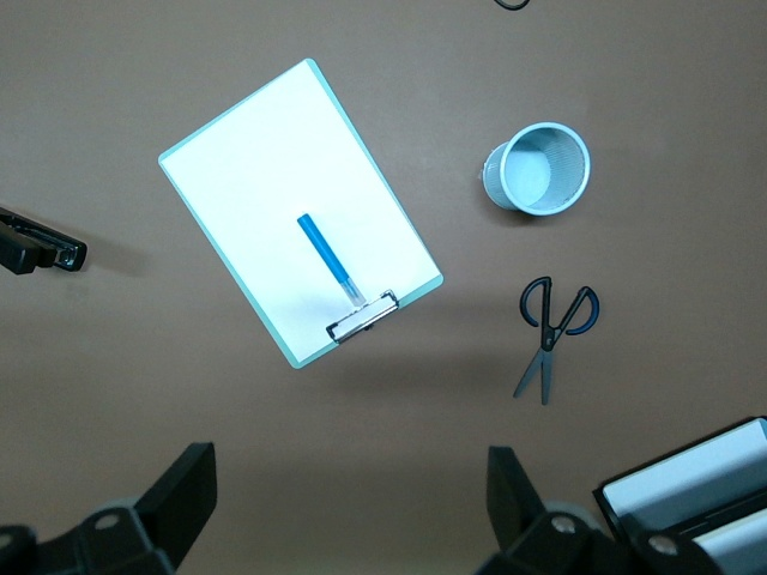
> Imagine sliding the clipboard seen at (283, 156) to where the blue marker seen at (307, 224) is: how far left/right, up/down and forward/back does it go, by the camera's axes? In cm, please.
right by 3.0 centimeters / down by 8.2 centimeters / back by 0.3 centimeters
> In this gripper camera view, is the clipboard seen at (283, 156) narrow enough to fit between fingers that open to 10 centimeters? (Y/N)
N
